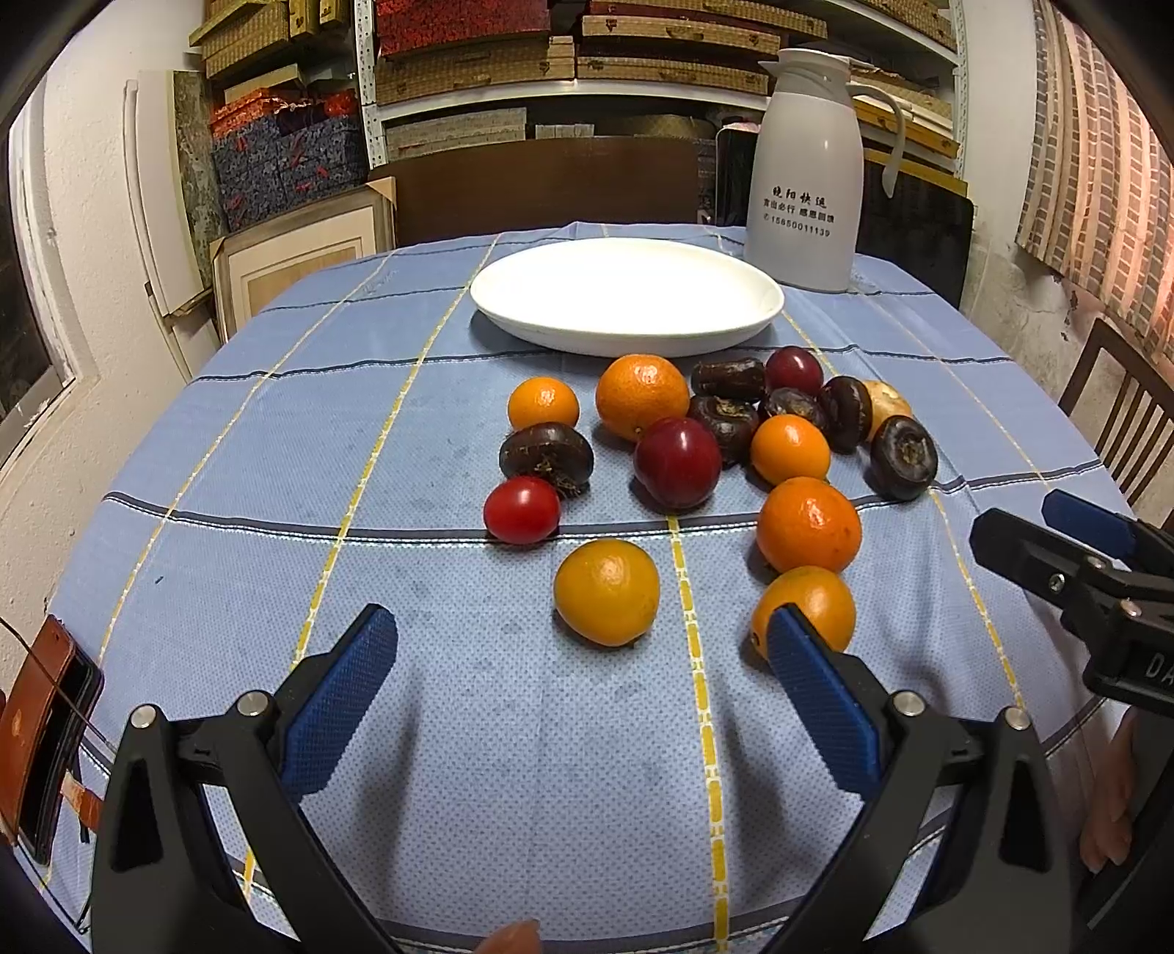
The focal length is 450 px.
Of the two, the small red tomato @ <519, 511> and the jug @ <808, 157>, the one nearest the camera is the small red tomato.
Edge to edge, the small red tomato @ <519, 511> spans 3.1 cm.
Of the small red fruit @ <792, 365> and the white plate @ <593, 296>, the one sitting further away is the white plate.
